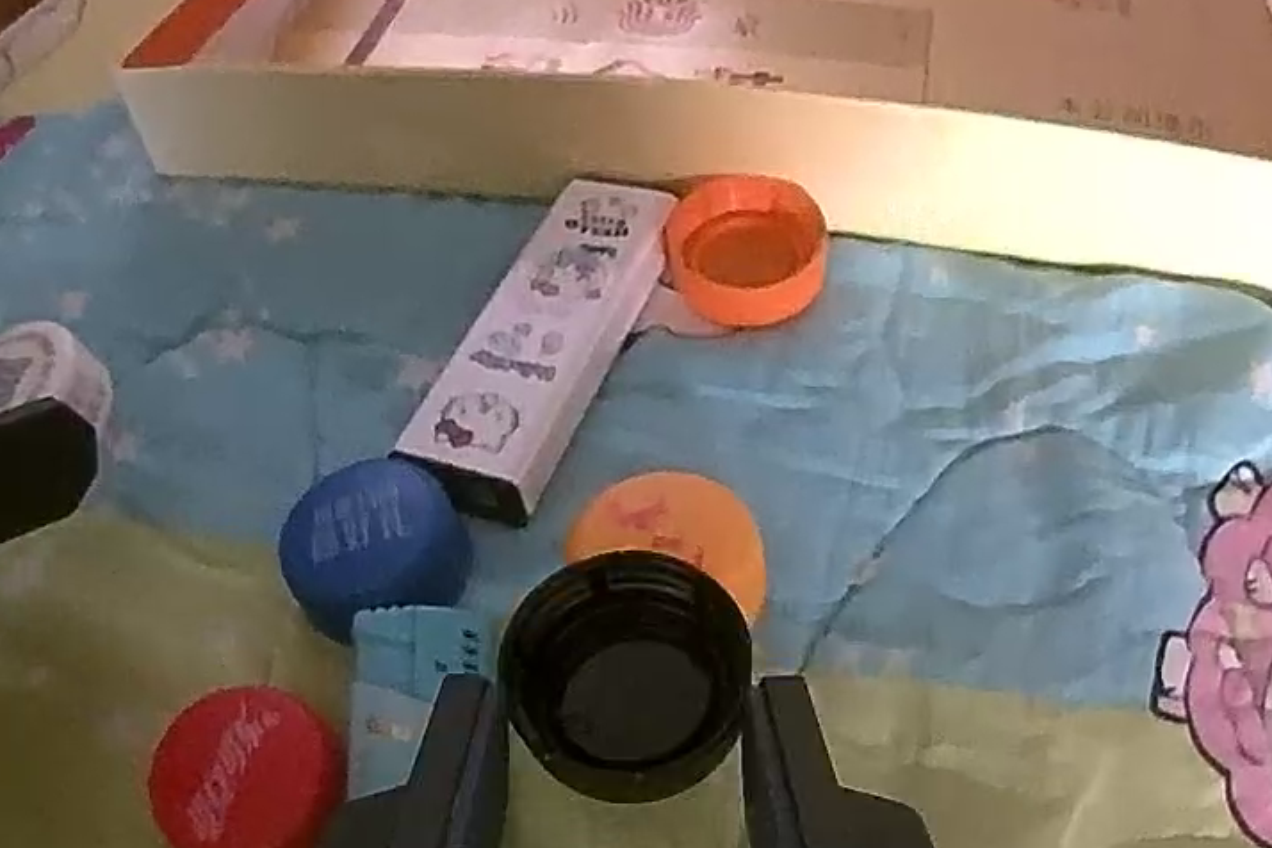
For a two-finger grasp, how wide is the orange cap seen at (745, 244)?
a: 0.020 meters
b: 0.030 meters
b: 0.030 meters
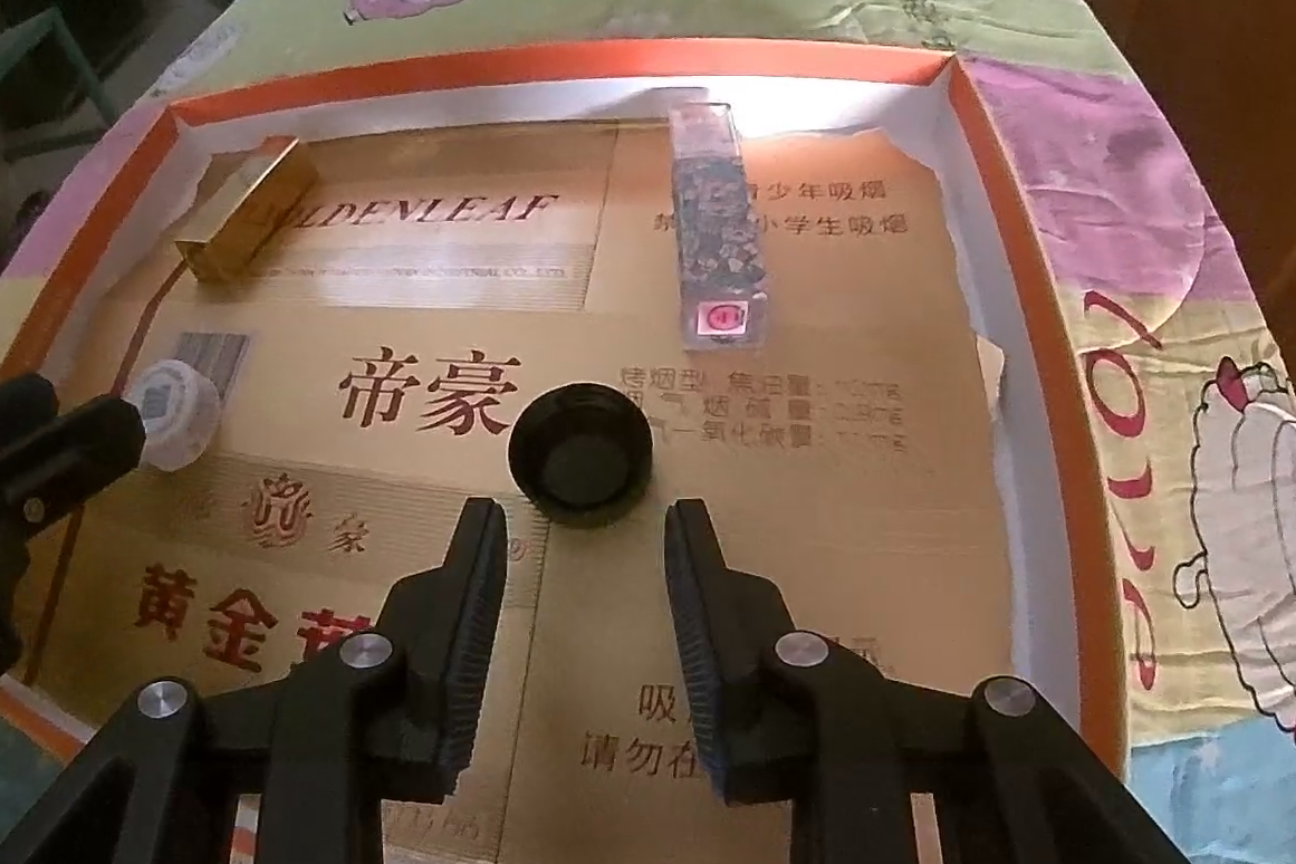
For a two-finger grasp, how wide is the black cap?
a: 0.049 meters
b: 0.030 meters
b: 0.030 meters
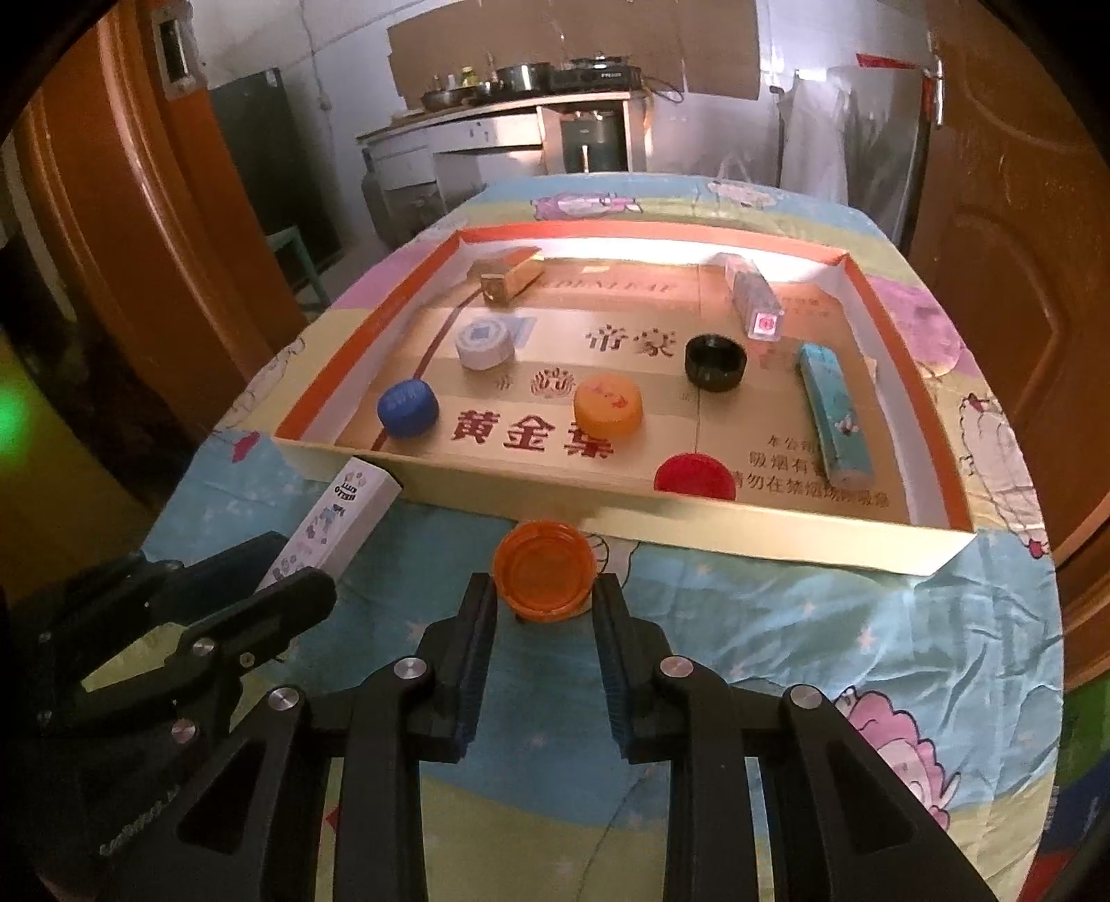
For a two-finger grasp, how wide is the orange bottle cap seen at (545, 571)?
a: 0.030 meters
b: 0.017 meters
a: 0.030 meters
